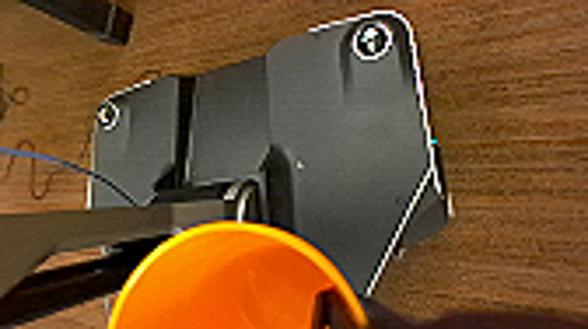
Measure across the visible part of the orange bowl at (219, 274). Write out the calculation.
True size ≈ 8.9 cm
Edge pixels: (131, 274), (341, 274)
Size in the image = 341 − 131 = 210 px
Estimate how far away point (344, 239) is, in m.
0.418
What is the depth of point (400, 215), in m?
0.398
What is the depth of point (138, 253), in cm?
33.5
